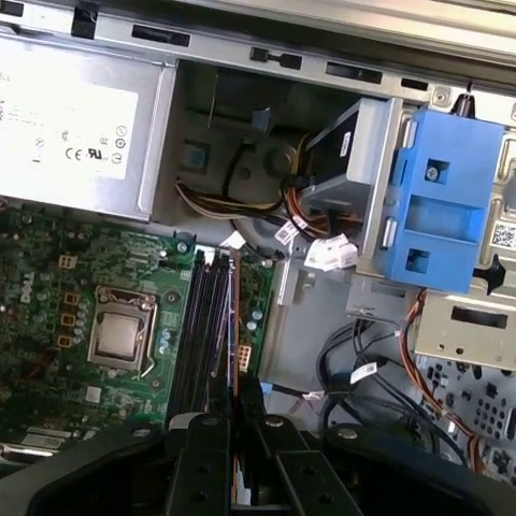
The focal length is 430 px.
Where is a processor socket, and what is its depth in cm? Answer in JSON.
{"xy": [124, 312], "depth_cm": 35.6}
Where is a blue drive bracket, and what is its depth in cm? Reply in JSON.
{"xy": [441, 185], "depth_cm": 19.9}
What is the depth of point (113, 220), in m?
0.359
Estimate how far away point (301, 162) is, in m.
0.320
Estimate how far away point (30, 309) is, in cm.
36.0
